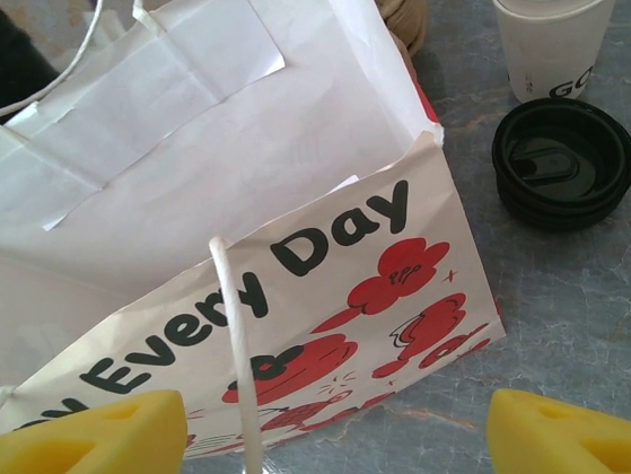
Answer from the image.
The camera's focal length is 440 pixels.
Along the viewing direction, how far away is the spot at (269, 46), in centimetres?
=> around 19.0 centimetres
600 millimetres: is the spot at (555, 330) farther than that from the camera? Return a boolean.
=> false
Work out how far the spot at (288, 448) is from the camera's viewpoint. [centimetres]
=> around 34.9 centimetres
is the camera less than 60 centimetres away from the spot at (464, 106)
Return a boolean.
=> true
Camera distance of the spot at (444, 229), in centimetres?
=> around 14.0 centimetres
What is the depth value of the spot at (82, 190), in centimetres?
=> around 21.6 centimetres
